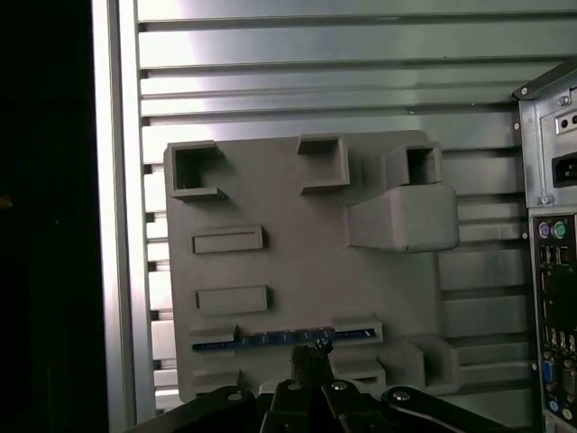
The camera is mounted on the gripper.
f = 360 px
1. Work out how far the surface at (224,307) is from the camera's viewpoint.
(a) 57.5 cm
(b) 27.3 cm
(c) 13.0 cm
b
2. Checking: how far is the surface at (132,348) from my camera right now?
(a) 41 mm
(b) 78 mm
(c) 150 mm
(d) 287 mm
d
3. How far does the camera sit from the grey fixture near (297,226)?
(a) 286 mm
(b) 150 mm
a
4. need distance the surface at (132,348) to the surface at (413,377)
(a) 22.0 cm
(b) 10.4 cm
a
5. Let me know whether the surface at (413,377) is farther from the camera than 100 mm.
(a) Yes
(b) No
a
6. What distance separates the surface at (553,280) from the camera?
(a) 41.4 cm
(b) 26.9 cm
b
